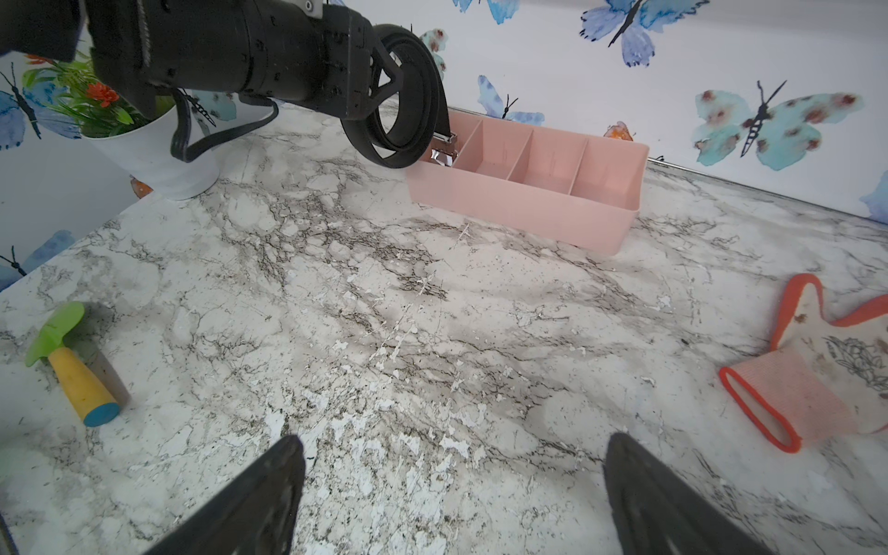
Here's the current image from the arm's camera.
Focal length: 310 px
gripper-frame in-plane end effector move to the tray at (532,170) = 12 cm right and 1 cm up
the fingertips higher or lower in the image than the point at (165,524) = higher
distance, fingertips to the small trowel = 40 cm
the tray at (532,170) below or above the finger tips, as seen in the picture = above
